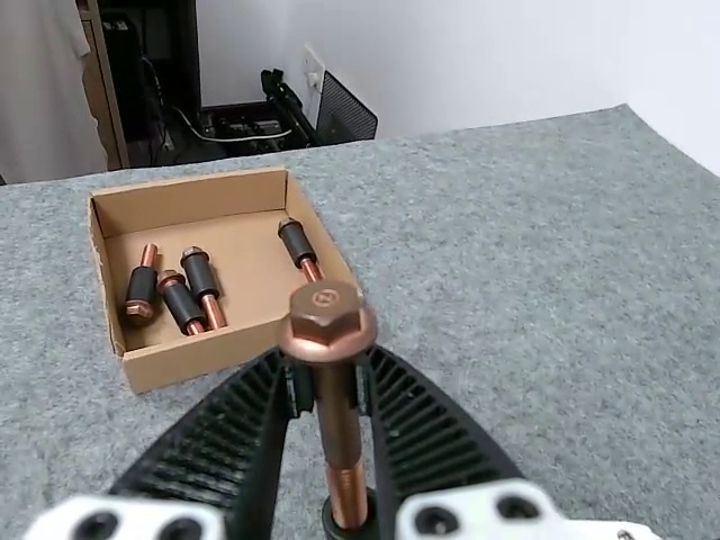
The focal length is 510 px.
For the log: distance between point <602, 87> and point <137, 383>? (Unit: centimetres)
69.5cm.
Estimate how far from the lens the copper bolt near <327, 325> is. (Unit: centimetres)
11.7cm.
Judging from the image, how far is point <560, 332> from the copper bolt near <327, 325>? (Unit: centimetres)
33.0cm.
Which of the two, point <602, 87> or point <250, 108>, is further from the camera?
Point <250, 108>.
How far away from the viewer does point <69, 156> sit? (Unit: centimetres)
96.9cm.
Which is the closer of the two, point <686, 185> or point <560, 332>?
Point <560, 332>.
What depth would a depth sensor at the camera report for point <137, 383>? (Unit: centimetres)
33.1cm.
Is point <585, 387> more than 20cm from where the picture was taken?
Yep.
